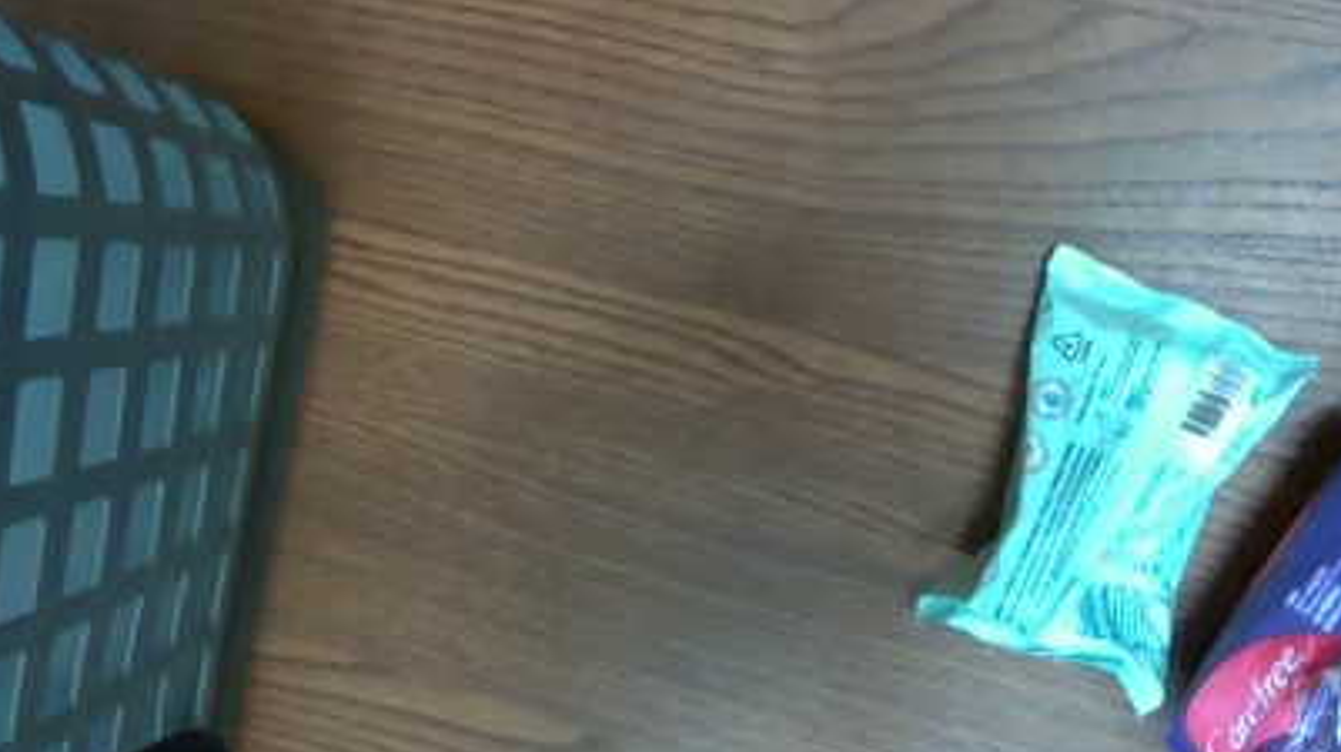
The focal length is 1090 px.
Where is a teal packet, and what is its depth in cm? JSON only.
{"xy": [1162, 389], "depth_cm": 32.8}
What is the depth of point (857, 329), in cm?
36.7
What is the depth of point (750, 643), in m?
0.39
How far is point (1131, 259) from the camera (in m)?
0.35
